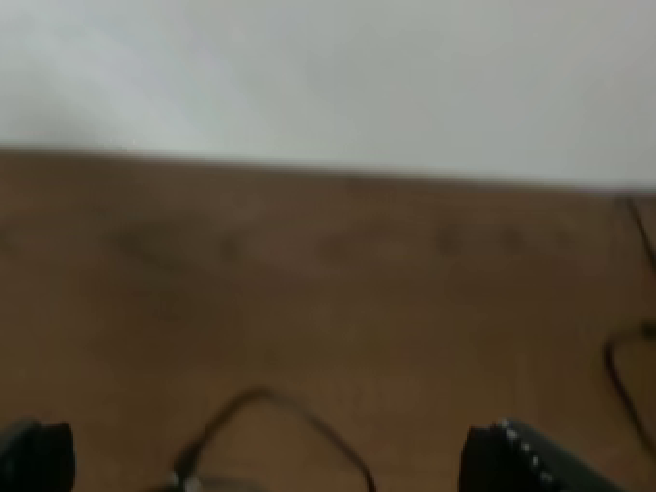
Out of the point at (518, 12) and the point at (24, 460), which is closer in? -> point at (24, 460)
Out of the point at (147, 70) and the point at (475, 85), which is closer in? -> point at (147, 70)
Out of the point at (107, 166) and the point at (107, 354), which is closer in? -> point at (107, 354)
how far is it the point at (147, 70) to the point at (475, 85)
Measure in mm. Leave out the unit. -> 319
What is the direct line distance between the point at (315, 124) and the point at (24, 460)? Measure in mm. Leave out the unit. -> 569
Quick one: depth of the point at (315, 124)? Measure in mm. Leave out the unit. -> 630
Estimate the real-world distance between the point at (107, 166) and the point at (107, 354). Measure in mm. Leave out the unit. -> 196
